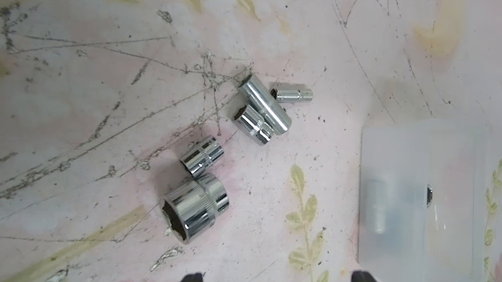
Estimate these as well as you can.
Measure the width of the shiny steel socket seen at (197,202) from the image.
A. 1.5 inches
B. 0.9 inches
C. 0.6 inches
D. 0.3 inches
A. 1.5 inches
So how far is the shiny steel socket seen at (197,202) from the short socket seen at (250,120)?
A. 1.3 inches
B. 0.7 inches
C. 2.5 inches
D. 5.0 inches
C. 2.5 inches
Tell me the distance from the camera to the shiny steel socket seen at (197,202).
A. 6.4 inches
B. 1.7 inches
C. 12.7 inches
D. 3.3 inches
A. 6.4 inches
Distance of the short socket seen at (250,120) from the lens?
A. 12.0 inches
B. 7.9 inches
C. 5.1 inches
B. 7.9 inches
